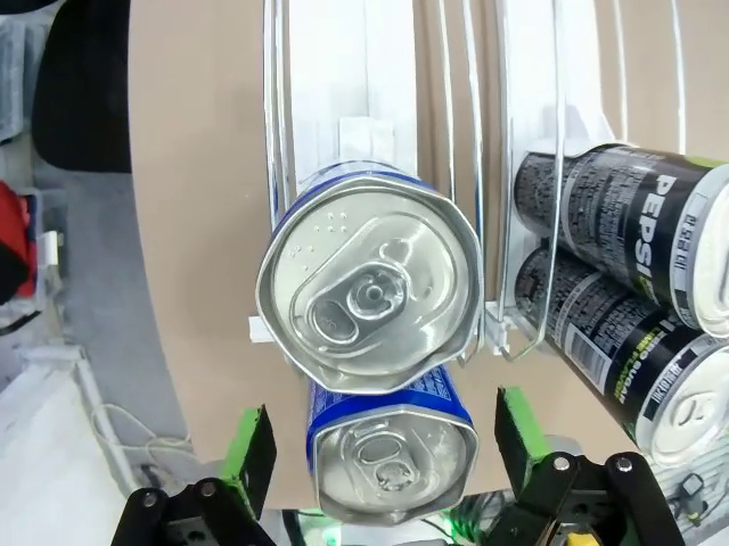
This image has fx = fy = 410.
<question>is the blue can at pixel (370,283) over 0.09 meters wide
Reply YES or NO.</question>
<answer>NO</answer>
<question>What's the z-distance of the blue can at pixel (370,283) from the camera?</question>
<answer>0.087 meters</answer>
